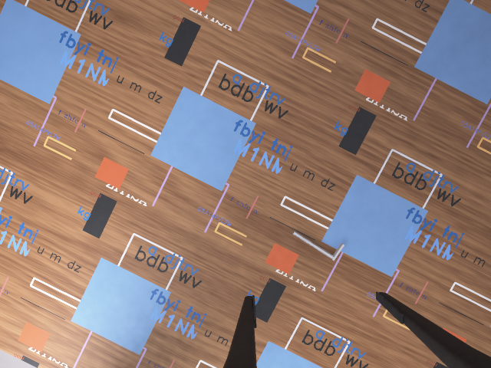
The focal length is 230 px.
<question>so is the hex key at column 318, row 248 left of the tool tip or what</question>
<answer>no</answer>
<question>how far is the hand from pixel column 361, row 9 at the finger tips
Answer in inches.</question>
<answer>About 10.6 inches from pixel column 361, row 9.</answer>
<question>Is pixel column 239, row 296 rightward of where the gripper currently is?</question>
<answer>no</answer>
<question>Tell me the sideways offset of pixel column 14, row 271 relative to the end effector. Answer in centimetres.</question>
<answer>28.9 centimetres left, approximately.</answer>
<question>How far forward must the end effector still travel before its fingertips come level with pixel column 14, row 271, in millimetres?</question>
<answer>Approximately 113 millimetres.</answer>
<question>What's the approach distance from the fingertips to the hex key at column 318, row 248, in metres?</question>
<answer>Around 0.104 metres forward.</answer>
